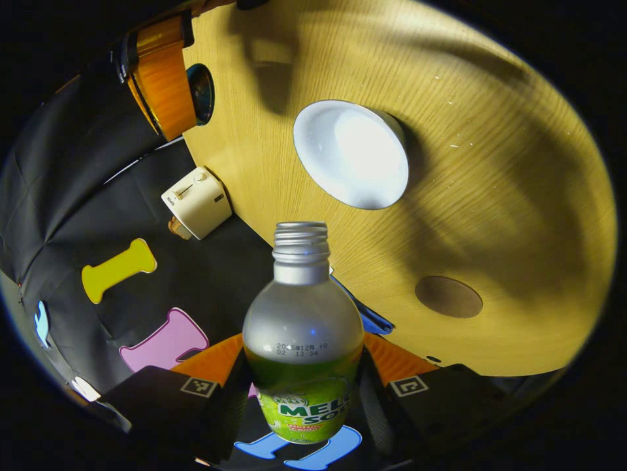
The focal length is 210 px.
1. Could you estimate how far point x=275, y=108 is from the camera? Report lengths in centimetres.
21.2 centimetres
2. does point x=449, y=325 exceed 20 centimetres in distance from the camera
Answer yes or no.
Yes
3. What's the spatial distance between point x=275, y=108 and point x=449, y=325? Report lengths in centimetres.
50.9 centimetres
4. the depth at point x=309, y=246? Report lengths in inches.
3.7 inches
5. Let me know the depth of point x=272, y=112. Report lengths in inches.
8.7 inches
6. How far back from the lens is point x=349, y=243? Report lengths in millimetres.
352 millimetres
